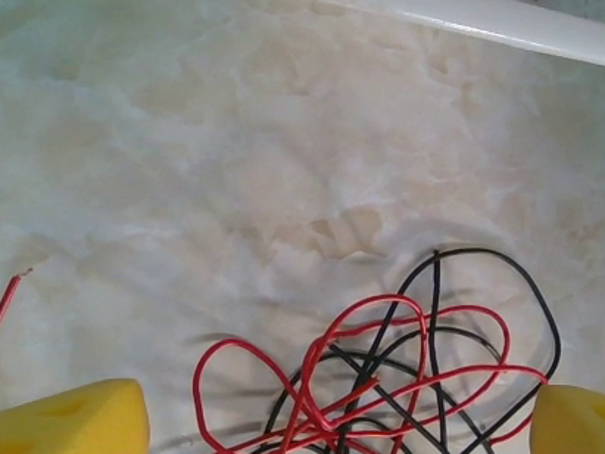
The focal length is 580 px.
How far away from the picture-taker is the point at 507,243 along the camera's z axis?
1.106 ft

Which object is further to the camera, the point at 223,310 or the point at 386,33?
the point at 386,33

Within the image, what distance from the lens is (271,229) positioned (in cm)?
28.9

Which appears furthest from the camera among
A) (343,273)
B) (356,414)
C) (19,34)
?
(343,273)

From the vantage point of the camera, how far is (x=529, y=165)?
1.124 feet

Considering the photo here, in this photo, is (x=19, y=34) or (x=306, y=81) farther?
(x=306, y=81)

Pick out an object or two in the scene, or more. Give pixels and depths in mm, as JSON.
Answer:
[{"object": "pale table", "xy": [168, 137], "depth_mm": 272}]

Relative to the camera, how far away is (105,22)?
0.861 ft

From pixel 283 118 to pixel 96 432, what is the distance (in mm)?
227

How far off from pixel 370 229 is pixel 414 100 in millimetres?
76

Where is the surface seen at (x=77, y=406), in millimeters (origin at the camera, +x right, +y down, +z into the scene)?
(-32, 25, 84)

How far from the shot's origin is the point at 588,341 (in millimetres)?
358

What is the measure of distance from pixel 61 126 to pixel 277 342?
14.2 cm

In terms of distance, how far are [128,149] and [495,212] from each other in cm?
20.5

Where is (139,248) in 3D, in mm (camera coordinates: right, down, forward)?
(-74, 9, 268)

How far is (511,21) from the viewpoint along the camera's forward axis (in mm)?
211

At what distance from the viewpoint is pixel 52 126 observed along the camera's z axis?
25.6 centimetres

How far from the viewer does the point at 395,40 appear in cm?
31.1
